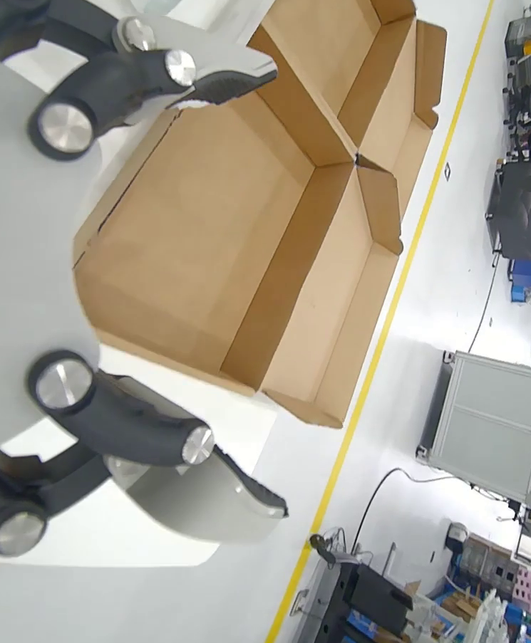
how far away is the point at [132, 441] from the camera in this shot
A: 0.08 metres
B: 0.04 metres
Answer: A
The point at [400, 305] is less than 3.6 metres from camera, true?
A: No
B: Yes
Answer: B
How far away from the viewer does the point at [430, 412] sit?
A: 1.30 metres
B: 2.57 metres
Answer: B
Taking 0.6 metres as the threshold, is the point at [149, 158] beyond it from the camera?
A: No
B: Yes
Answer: A
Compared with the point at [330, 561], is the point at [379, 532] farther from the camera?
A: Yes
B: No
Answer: A
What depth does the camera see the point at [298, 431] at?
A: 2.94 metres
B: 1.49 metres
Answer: B
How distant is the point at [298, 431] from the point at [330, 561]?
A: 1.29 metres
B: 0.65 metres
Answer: B
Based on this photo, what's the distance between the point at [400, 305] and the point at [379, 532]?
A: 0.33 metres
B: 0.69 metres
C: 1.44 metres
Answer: C
